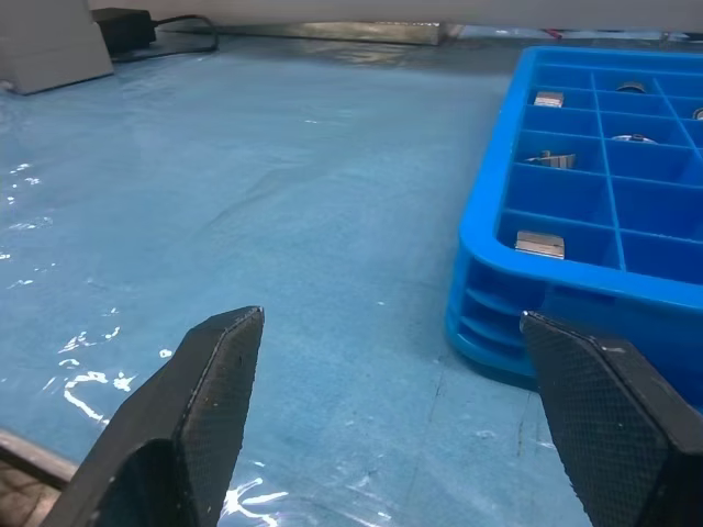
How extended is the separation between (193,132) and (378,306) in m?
0.288

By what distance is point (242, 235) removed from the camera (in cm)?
25.6

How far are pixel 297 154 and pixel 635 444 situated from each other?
317 millimetres

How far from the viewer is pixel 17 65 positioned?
0.506 metres

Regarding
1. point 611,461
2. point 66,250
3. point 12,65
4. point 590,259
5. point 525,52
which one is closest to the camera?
point 611,461

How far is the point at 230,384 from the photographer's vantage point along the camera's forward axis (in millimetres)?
79

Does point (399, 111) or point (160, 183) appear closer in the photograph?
point (160, 183)

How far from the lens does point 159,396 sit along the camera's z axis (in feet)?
0.217

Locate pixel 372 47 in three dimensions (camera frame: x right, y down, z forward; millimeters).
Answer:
(33, -340, 656)

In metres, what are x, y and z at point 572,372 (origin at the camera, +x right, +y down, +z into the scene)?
(0.042, 0.020, 0.082)

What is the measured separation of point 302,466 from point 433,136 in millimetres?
294

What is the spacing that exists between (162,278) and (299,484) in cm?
13.5

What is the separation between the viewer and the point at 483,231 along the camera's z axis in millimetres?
160

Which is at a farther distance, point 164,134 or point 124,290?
point 164,134

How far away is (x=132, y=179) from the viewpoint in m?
0.323

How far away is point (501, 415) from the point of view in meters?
0.160

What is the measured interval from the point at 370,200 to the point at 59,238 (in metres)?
0.194

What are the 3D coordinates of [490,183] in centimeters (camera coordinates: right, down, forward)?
(6.1, -3.7, 19.0)

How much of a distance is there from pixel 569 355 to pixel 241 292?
164 millimetres

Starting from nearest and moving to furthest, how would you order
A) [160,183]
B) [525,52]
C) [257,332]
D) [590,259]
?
[257,332] < [590,259] < [160,183] < [525,52]

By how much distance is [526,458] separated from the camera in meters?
0.147

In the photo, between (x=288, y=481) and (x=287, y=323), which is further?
(x=287, y=323)

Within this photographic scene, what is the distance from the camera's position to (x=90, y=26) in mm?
548
